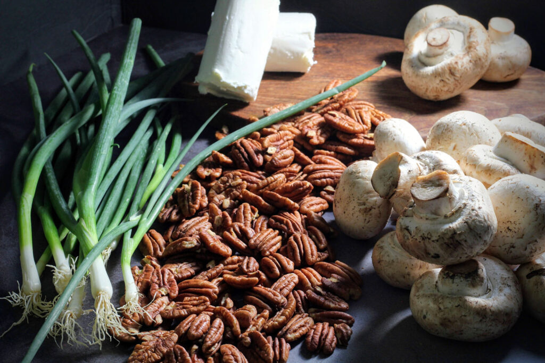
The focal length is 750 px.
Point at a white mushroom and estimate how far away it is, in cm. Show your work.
Pixel: (467, 300)
Opposite edges: (410, 305), (521, 294)
Apparent span = √((521 − 410)² + (305 − 294)²) = 112 px
True span ≈ 5.7 cm
Distance = focal length × true span ÷ apparent span = 750 × 5.7 ÷ 112 = 38.2 cm
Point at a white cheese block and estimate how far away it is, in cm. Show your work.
Pixel: (292, 43)
Opposite edges: (283, 71), (302, 13)
Apparent span = √((302 − 283)² + (71 − 13)²) = 61 px
True span ≈ 4.8 cm
Distance = focal length × true span ÷ apparent span = 750 × 4.8 ÷ 61 = 59.0 cm
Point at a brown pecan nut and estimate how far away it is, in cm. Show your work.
Pixel: (331, 317)
Opposite edges: (308, 313), (353, 320)
Apparent span = √((353 − 308)² + (320 − 313)²) = 46 px
True span ≈ 2.4 cm
Distance = focal length × true span ÷ apparent span = 750 × 2.4 ÷ 46 = 39.1 cm
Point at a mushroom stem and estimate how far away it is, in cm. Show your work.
Pixel: (463, 279)
Opposite edges: (437, 280), (487, 278)
Apparent span = √((487 − 437)² + (280 − 278)²) = 50 px
True span ≈ 2.6 cm
Distance = focal length × true span ÷ apparent span = 750 × 2.6 ÷ 50 = 39.0 cm
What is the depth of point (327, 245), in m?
0.445
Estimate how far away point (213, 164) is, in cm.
51.1
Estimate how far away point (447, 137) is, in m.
0.446
